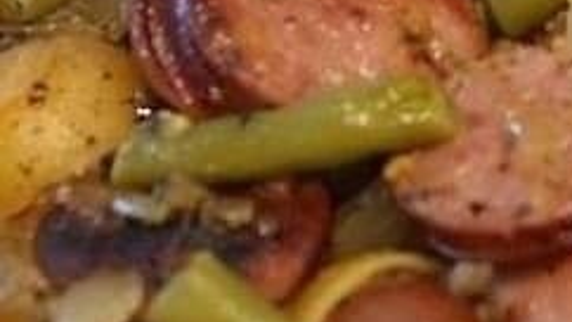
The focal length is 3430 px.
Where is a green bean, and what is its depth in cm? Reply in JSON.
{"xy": [289, 136], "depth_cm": 40.7}
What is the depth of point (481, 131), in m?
0.407
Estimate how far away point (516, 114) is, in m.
0.409
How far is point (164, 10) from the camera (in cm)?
42.3
